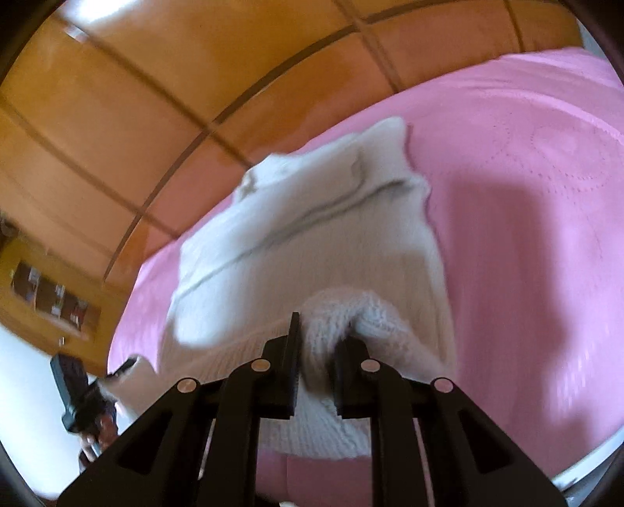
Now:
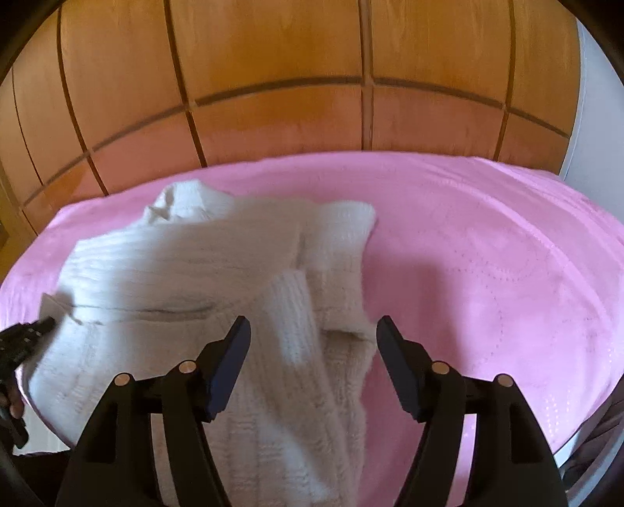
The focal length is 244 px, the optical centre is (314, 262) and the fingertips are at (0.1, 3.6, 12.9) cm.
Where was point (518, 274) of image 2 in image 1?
[600, 179]
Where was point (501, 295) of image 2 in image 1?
[591, 210]
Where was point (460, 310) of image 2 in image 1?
[555, 242]
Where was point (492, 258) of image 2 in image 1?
[569, 167]
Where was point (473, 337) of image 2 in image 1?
[574, 272]
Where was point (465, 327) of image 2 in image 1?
[564, 262]
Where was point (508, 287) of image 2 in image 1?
[595, 197]
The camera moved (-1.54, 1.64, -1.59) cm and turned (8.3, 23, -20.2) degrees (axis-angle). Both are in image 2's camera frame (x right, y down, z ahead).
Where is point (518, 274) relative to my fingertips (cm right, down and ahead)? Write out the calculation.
In image 1: (600, 179)
Lens distortion: too large to triangulate
Depth ≈ 20.2 cm
Right of the camera ≈ 23.0 cm
Down from the camera ≈ 1.4 cm
From the fingertips = (right, down, depth) − fingertips = (23.0, 1.4, 20.2) − (0.1, 3.6, 12.9) = (22.9, -2.2, 7.3) cm
If I closed now, would that point be between the fingertips? no
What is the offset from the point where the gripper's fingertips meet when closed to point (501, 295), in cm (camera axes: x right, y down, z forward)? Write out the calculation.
In image 1: (591, 210)
Lens distortion: too large to triangulate
Depth ≈ 18.8 cm
Right of the camera ≈ 18.7 cm
Down from the camera ≈ 3.3 cm
From the fingertips = (right, down, depth) − fingertips = (18.7, 3.3, 18.8) − (0.1, 3.6, 12.9) = (18.6, -0.3, 5.9) cm
If I closed now, would that point be between the fingertips? no
